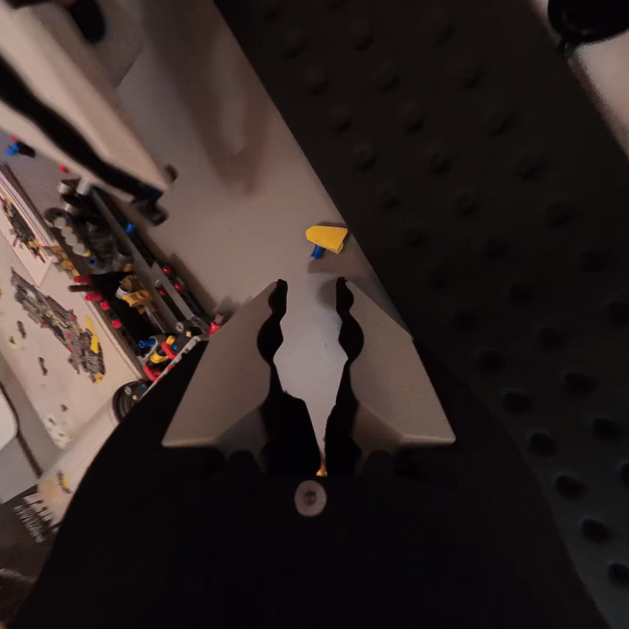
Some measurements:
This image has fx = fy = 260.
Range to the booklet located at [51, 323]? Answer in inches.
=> Roughly 10.8 in
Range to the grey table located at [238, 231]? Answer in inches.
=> Roughly 7.1 in
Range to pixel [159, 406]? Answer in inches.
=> Roughly 2.8 in
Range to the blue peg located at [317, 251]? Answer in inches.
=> Roughly 6.1 in
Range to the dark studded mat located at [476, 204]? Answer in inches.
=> Roughly 4.4 in
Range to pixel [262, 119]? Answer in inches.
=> Roughly 6.3 in
